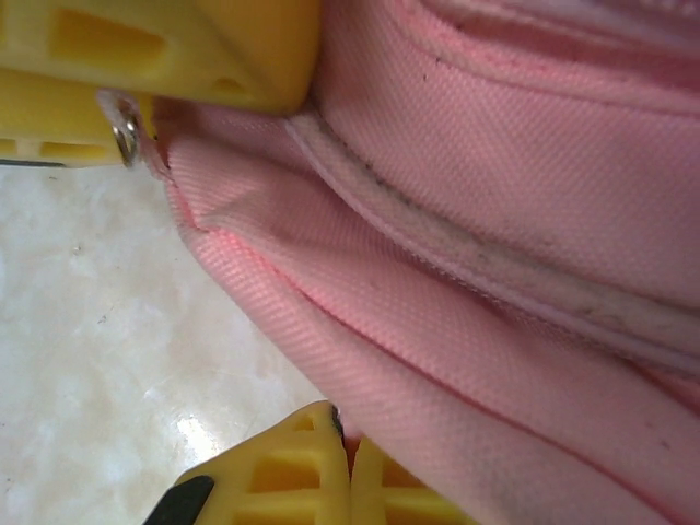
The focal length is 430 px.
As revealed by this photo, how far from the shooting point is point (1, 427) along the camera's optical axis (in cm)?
15.5

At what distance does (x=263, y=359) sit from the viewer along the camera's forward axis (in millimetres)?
145

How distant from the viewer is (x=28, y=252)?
7.24 inches

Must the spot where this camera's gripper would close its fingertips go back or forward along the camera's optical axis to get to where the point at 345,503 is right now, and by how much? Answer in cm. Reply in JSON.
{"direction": "back", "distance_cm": 3.6}

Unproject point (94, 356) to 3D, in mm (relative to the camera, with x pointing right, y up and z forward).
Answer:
(-95, -33, 158)

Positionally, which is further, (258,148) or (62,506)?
(62,506)

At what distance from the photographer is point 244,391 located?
0.142 meters

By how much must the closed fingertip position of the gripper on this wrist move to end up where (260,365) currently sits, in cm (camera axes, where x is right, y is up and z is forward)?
(-3.1, 0.2, 5.1)

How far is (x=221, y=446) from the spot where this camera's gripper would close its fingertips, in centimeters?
6.4

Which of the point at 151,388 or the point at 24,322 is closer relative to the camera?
the point at 151,388

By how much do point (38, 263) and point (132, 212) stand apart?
4.6 cm

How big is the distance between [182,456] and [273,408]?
3.4 centimetres

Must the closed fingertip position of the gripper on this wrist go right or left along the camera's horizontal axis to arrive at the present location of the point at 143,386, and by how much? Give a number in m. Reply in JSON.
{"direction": "left", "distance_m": 0.073}

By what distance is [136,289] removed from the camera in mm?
165

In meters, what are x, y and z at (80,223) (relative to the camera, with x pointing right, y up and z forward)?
(-0.116, 0.019, 0.184)

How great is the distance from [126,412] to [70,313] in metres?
0.050

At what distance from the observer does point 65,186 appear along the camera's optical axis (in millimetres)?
194

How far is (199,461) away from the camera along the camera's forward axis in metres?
0.136

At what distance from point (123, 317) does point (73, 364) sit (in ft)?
0.080

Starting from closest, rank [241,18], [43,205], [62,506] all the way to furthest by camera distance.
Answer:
[241,18] < [62,506] < [43,205]

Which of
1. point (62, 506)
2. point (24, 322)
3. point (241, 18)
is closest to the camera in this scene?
point (241, 18)

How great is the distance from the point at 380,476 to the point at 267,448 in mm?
20

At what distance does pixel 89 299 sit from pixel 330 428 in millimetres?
134

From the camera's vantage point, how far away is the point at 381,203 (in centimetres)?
7.3

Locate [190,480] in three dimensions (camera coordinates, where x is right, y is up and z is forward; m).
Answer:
(-0.024, -0.032, 0.063)

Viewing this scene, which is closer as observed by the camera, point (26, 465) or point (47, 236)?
point (26, 465)

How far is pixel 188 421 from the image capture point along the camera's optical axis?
5.58 inches
